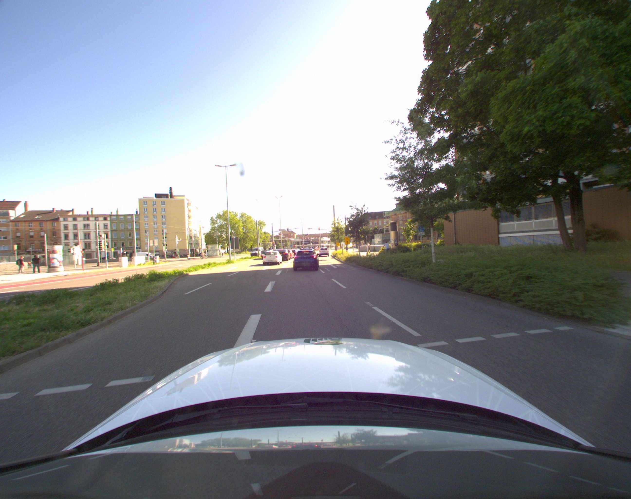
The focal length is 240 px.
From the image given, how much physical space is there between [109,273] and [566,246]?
33542mm

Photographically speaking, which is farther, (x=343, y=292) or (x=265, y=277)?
(x=265, y=277)

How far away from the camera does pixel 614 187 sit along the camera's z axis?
7.75 metres

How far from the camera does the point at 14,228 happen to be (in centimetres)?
7868

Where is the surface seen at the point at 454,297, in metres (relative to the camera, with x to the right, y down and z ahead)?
(3.93, 1.43, 6.89)

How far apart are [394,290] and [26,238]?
124142 mm

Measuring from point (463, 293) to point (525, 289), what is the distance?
1663mm

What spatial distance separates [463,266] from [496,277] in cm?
124

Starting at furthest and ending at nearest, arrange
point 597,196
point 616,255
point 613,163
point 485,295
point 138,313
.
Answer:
point 597,196 > point 616,255 > point 613,163 > point 485,295 > point 138,313

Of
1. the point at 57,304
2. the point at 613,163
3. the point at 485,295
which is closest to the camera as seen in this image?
the point at 485,295

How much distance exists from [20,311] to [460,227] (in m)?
33.8

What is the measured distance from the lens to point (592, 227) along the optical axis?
731 inches

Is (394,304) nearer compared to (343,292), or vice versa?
(394,304)

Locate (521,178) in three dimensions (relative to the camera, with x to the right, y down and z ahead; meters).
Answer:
(11.76, -3.98, 13.81)

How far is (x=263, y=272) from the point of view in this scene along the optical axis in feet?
52.5

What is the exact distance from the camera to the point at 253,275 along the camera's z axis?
1427cm

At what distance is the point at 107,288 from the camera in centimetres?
1034

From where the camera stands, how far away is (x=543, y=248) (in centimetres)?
1502

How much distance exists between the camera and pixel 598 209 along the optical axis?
18473 mm

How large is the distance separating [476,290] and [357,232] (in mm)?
14948

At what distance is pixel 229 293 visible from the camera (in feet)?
27.3

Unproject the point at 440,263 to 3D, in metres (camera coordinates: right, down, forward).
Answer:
(4.69, 0.61, 9.23)
